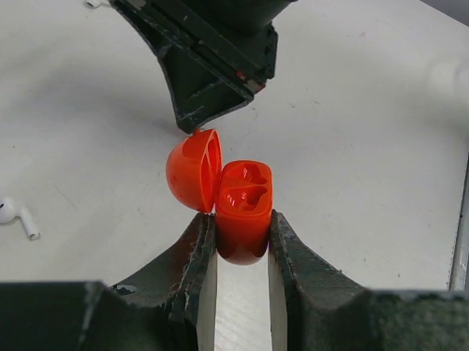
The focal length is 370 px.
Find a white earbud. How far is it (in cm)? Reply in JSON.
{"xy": [7, 211], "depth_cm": 22.1}
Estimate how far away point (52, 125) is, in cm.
27.4
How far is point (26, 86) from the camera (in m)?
0.288
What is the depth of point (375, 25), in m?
0.505
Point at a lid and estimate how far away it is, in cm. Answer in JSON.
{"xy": [194, 164], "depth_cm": 12.9}
